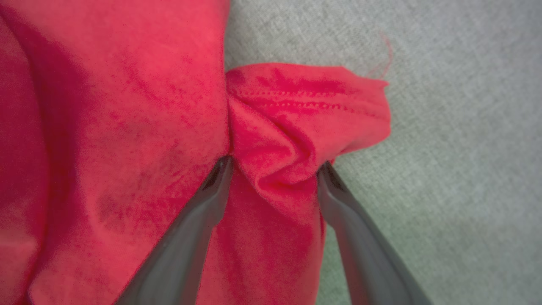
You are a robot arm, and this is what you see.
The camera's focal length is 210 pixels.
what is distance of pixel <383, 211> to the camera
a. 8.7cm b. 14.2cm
a
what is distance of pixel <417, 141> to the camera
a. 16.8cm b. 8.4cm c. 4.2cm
b
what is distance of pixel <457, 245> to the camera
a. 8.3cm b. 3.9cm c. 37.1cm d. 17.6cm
a
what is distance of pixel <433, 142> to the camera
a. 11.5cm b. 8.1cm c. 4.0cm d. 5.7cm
b
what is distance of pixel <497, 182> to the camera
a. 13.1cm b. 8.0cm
b
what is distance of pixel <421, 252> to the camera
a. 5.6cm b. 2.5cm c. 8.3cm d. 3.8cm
c
